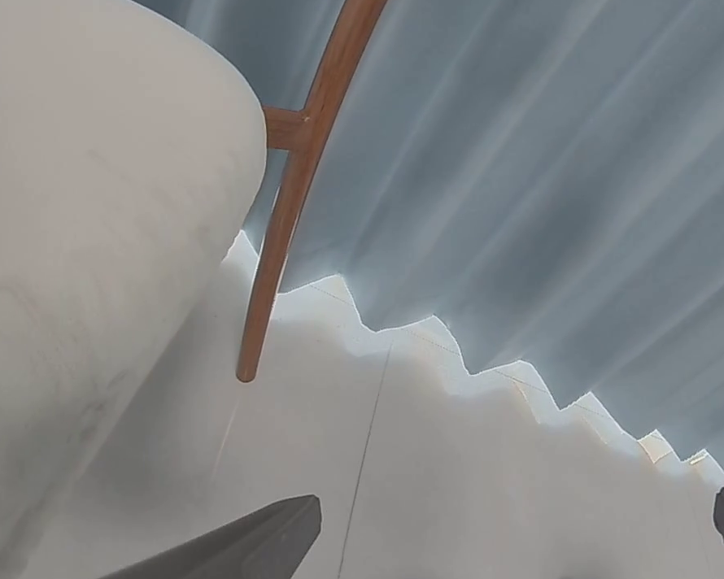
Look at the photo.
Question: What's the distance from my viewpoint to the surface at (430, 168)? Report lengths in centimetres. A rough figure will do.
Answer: 58

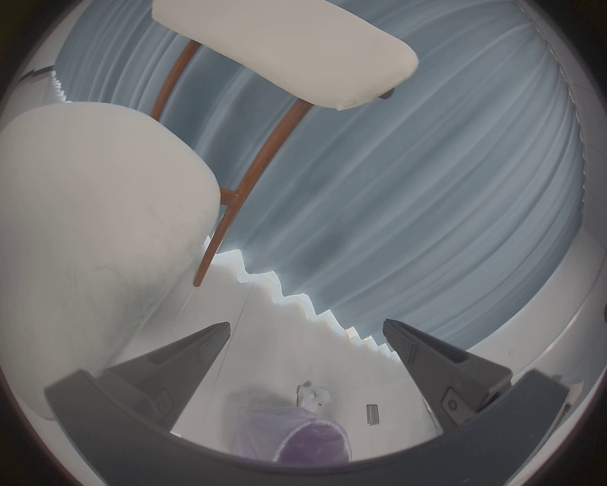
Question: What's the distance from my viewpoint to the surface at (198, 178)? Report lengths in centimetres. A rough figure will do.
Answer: 20

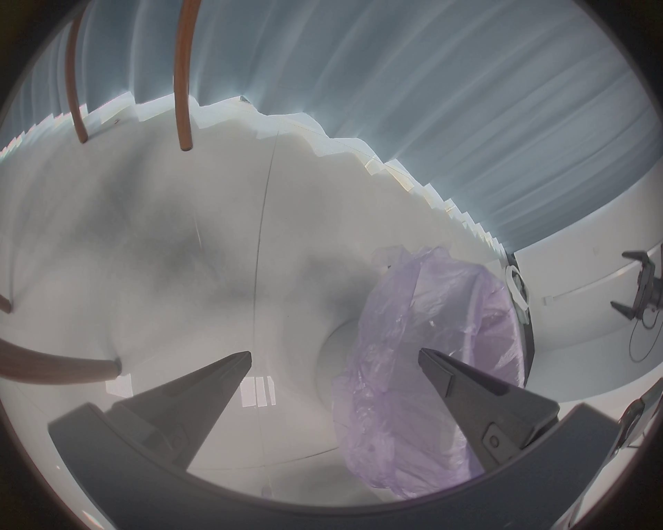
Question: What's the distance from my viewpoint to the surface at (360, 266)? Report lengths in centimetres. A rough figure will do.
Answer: 40

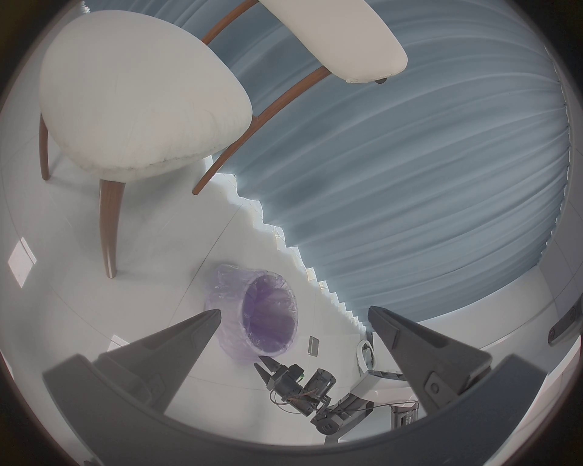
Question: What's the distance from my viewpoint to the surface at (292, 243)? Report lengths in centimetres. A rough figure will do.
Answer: 94

